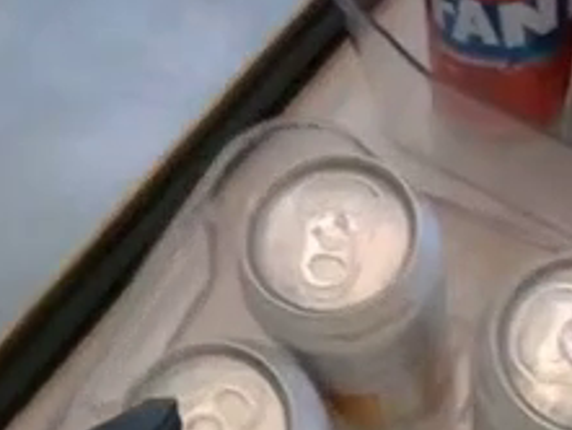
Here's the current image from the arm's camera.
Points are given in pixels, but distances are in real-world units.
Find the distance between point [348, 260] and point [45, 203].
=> Roughly 134.8 centimetres.
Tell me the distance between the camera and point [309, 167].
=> Roughly 26.4 centimetres.
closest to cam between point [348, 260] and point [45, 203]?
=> Point [348, 260].
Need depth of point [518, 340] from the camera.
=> Roughly 22.7 centimetres.
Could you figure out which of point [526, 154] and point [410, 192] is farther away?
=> Point [526, 154].
